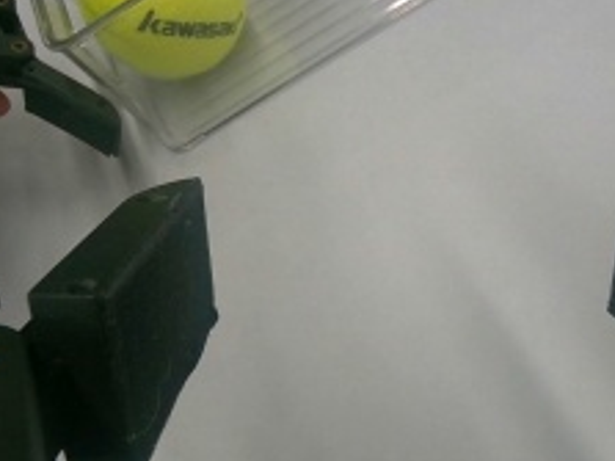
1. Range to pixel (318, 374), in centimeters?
20.5 cm
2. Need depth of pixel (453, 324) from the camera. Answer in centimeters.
19.4 cm
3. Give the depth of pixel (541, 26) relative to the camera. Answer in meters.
0.232 m
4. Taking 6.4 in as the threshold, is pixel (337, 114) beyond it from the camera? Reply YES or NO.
YES
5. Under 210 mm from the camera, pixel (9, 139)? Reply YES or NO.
NO
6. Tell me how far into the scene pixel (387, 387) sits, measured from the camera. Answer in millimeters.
194 mm
